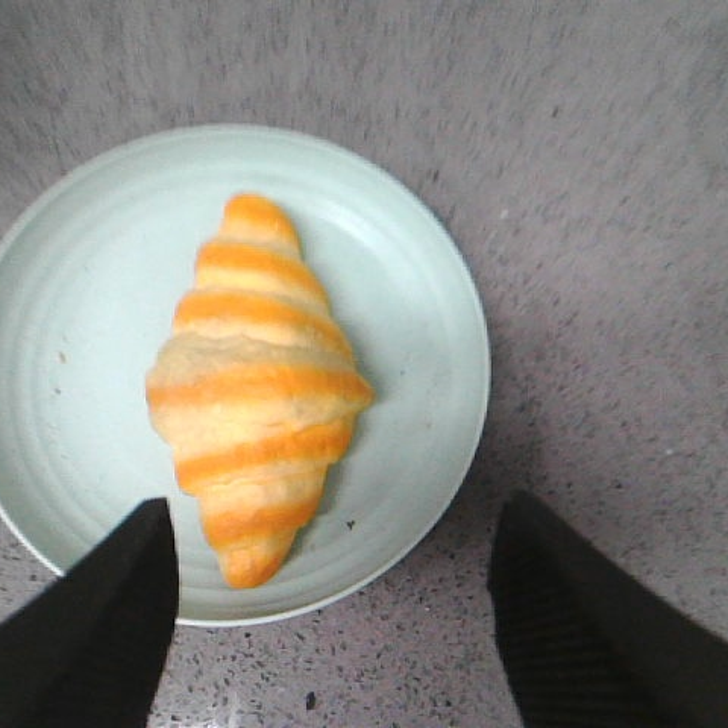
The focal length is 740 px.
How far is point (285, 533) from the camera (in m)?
0.267
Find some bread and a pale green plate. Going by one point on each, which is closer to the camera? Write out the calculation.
Bread: at (257, 390), depth ~ 25.7 cm
Pale green plate: at (75, 296), depth ~ 30.7 cm
Depths: 25.7 < 30.7
Closer to the camera: bread
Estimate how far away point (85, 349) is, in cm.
30.6
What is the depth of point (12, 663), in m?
0.070
